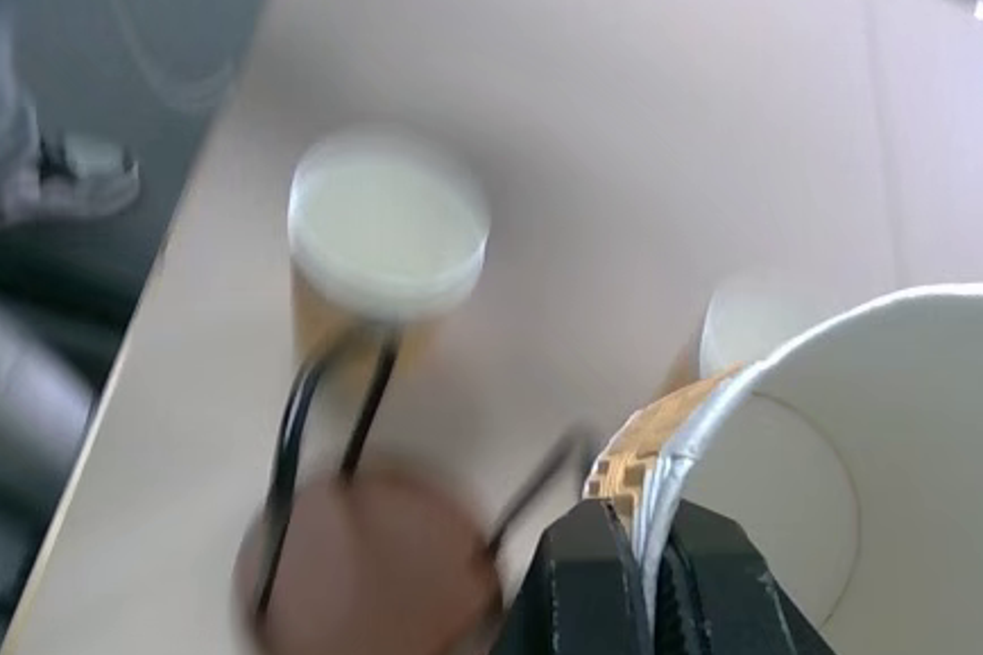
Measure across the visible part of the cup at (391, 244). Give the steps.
Physical span ≈ 7.2 cm
Opposite edges: (291, 244), (485, 244)
Span in pixels = 485 − 291 = 194 px
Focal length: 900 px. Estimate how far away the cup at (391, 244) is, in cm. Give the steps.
Distance from the camera = focal length × physical span ÷ span in pixels = 900 × 7.2 ÷ 194 = 33.4 cm
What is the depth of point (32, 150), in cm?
109.5
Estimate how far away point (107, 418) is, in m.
0.351
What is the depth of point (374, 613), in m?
0.344
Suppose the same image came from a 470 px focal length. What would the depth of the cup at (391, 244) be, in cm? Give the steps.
Distance from the camera = focal length × physical span ÷ span in pixels = 470 × 7.2 ÷ 194 = 17.4 cm
